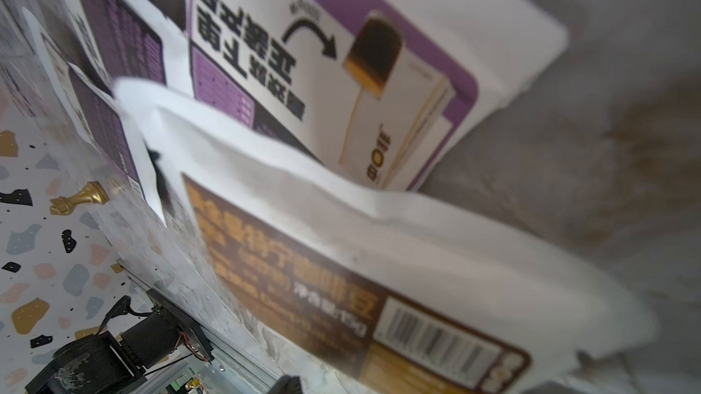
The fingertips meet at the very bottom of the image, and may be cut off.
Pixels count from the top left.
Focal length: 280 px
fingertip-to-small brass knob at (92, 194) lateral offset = 0.362 metres to the left
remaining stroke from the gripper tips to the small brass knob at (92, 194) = 0.260 metres
